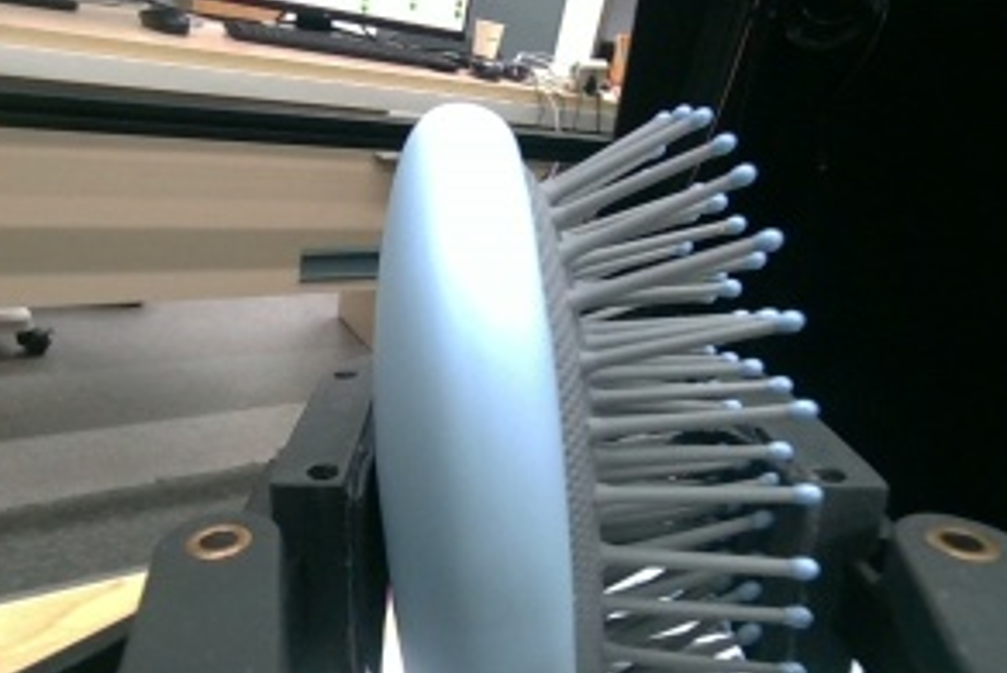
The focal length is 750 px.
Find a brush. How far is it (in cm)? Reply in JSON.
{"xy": [636, 547], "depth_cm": 8.4}
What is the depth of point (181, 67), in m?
1.09
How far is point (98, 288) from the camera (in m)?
1.23
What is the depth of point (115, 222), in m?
1.18
